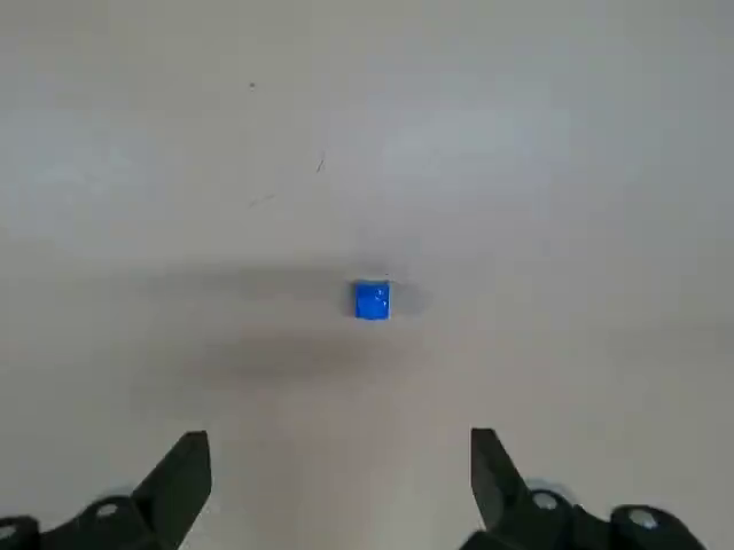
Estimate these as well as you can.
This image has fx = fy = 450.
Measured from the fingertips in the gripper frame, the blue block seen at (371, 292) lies 10 mm right, 9 mm up and 264 mm forward.
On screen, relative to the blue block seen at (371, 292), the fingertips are lower.
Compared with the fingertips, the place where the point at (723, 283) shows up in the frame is higher.
